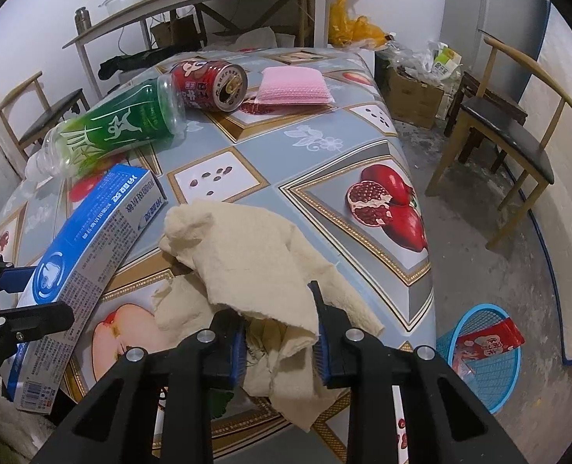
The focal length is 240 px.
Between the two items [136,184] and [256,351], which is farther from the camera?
[136,184]

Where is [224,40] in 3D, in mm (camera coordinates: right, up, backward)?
(-333, 1073, -989)

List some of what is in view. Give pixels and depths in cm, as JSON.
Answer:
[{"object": "tissue", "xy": [258, 264], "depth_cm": 8.6}, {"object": "table", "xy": [320, 163], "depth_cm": 19.2}]

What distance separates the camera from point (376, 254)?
13.9 cm

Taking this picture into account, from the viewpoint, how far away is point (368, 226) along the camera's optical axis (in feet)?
0.497

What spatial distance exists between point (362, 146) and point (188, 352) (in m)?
0.211

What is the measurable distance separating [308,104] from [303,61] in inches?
10.24

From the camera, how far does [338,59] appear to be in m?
0.415

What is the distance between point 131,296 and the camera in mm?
127

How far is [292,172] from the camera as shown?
18.7 cm

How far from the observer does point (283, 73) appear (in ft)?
0.863

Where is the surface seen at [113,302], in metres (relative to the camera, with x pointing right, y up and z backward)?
(-0.113, -0.046, -0.123)

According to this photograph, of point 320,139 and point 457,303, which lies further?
point 457,303

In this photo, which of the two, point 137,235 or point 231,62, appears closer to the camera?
point 137,235

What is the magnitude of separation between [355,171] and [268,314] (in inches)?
5.82

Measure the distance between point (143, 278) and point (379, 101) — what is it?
0.349 m

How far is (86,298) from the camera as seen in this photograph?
0.361 ft

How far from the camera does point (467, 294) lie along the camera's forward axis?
599 mm
